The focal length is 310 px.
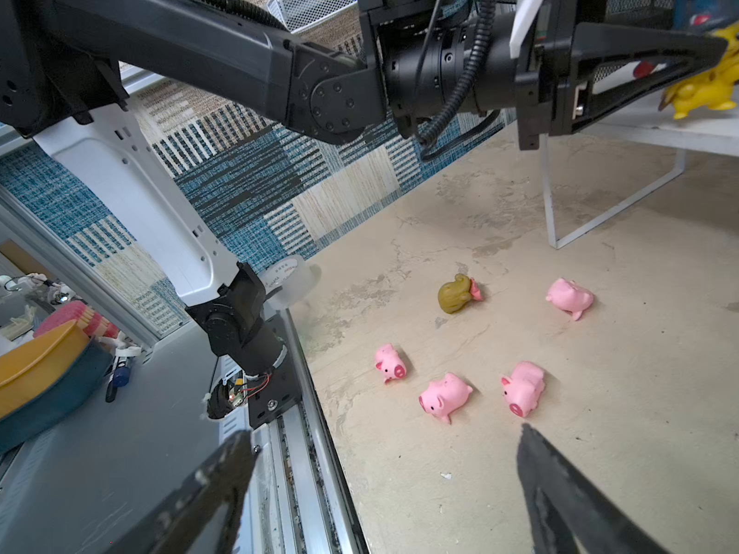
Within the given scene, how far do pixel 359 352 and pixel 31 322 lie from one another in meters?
1.334

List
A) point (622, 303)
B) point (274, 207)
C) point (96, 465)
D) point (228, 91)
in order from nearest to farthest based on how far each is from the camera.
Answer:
1. point (228, 91)
2. point (622, 303)
3. point (96, 465)
4. point (274, 207)

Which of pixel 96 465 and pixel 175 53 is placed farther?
pixel 96 465

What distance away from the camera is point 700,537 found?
7.13 inches

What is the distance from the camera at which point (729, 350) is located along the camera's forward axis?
23.9cm

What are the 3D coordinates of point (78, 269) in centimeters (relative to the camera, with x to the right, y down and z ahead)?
(-54.1, -1.4, 61.3)

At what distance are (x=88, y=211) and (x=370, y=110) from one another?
61.9 centimetres

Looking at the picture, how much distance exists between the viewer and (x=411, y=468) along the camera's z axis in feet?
0.939

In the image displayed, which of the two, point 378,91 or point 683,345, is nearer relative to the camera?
point 378,91

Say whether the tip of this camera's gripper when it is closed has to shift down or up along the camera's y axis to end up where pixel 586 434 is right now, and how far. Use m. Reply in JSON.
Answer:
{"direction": "down", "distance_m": 0.069}

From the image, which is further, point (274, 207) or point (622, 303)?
point (274, 207)

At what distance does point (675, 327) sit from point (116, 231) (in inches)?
33.30

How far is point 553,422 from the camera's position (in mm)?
259

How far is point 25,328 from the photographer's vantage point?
1114mm

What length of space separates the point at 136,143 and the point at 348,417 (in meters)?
0.340

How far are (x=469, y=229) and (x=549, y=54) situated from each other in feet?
1.126

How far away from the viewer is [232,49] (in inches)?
9.43

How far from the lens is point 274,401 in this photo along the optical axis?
0.413 meters

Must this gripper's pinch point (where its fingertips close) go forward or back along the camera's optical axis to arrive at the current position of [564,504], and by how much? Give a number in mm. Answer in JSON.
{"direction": "back", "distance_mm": 25}

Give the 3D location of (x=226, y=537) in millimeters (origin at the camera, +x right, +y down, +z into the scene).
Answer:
(-37, 63, 84)

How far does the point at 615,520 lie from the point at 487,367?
0.277m

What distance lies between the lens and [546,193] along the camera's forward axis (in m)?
0.360

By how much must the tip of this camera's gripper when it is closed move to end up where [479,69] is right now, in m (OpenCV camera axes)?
(0.071, -0.181, 0.112)

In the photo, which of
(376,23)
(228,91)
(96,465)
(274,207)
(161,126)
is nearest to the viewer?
(376,23)

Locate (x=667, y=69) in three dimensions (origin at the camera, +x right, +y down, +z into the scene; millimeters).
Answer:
(177, -115, 175)

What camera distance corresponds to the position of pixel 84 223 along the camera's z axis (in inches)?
23.61

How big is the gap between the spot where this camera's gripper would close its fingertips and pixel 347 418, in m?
0.280
